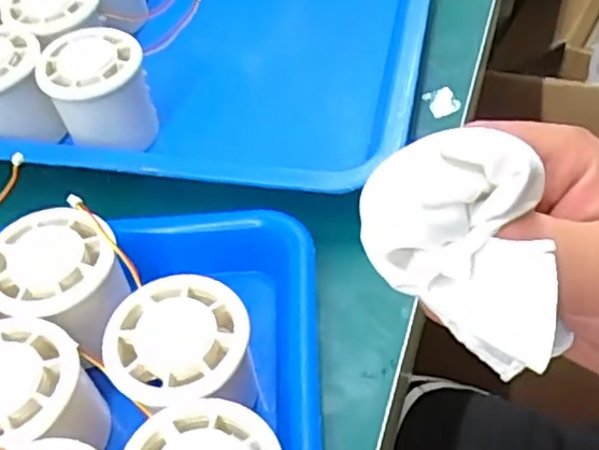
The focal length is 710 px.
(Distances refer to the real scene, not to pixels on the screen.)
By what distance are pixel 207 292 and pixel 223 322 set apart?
16mm

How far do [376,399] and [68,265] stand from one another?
5.84 inches

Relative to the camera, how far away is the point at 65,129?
0.419m

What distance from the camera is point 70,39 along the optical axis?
1.338 ft

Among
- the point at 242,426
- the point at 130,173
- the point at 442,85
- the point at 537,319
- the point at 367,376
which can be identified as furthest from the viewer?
the point at 442,85

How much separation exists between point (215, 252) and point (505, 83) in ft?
2.021

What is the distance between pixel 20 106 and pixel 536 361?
1.048 ft

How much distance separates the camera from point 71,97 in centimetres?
38.5

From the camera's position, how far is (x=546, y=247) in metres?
0.193

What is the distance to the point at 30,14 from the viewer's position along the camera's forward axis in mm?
429

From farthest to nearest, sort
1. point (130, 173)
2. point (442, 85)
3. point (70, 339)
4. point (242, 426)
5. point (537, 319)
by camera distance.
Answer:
point (442, 85), point (130, 173), point (70, 339), point (242, 426), point (537, 319)

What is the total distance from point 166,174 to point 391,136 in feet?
0.399

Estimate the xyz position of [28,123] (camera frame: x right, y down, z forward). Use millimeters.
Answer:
(-154, -58, 416)

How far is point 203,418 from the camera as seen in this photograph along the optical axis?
0.261 meters

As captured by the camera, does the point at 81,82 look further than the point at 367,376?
Yes

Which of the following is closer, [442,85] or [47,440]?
[47,440]

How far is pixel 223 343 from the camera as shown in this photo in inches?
11.21

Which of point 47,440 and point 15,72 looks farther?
point 15,72

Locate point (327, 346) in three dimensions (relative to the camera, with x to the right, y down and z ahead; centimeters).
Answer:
(1.3, 5.8, 33.5)

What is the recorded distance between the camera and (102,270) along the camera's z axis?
31.1 centimetres

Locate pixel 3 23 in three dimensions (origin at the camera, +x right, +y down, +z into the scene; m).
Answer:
(-0.172, -0.117, 0.427)

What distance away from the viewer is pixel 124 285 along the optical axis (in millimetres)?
317

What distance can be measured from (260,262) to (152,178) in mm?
77
